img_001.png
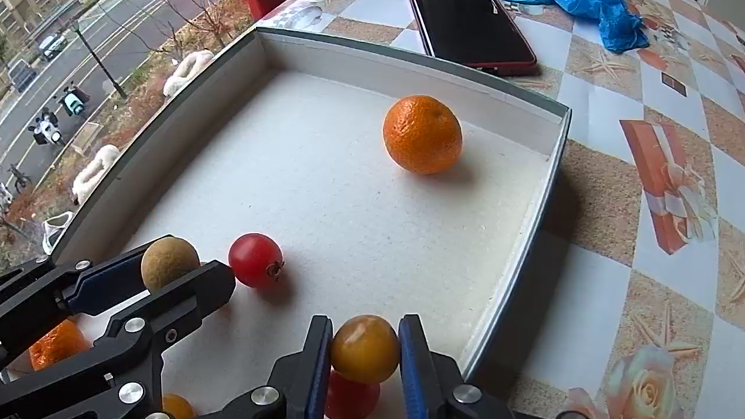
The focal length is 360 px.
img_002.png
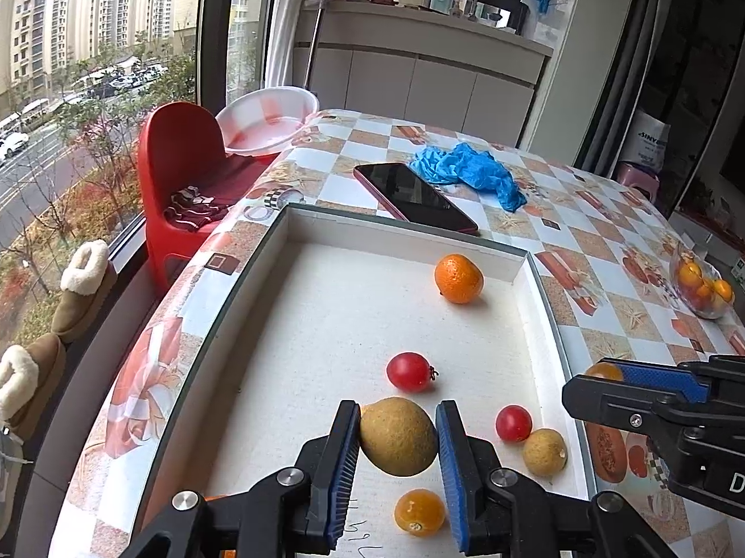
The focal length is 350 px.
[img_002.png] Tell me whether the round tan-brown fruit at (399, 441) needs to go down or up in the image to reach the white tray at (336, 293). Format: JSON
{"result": "up"}
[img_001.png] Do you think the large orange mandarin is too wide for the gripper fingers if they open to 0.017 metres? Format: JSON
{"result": true}
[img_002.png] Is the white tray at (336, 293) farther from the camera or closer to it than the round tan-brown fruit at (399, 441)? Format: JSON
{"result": "farther"}
